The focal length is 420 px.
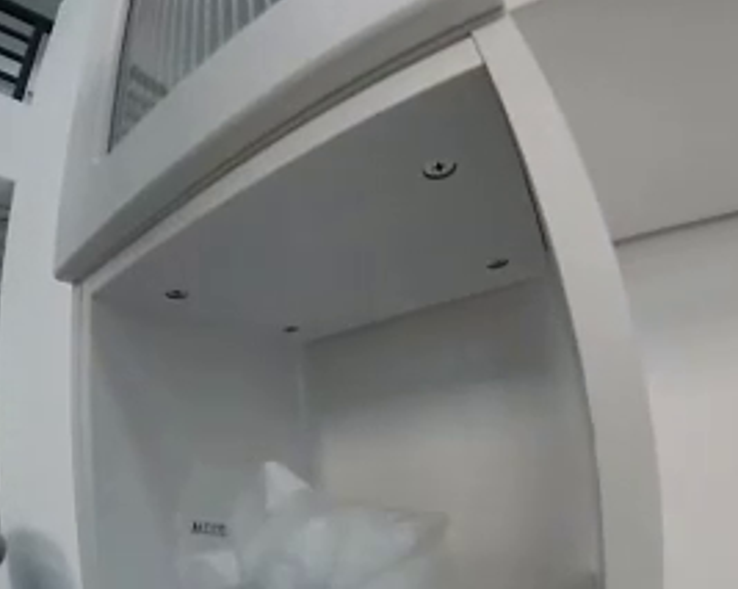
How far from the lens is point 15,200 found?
1335mm

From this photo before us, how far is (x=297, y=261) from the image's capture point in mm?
259

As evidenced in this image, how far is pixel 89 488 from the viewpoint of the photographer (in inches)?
7.67

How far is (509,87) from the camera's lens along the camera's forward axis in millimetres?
134

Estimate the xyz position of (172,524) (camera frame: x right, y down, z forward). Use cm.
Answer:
(-13.1, 15.4, 23.3)

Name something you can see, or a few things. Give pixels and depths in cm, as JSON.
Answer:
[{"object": "wrap", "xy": [297, 551], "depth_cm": 9.4}]

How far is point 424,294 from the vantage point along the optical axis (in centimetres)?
34.9

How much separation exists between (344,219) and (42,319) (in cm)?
107.6

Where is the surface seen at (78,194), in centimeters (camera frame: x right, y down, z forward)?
(-19.5, -7.7, 24.9)

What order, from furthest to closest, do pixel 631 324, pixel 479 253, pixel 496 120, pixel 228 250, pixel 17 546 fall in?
1. pixel 17 546
2. pixel 479 253
3. pixel 228 250
4. pixel 496 120
5. pixel 631 324

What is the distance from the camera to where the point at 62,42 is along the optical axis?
4.954 feet

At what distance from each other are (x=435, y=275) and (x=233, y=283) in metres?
0.144

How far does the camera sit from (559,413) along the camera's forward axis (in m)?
0.310

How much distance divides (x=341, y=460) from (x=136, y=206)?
0.297 meters

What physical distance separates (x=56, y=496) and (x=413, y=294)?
0.923 metres

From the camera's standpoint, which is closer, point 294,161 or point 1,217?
point 294,161

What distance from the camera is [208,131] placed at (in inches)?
7.07

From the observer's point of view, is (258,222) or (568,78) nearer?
(568,78)
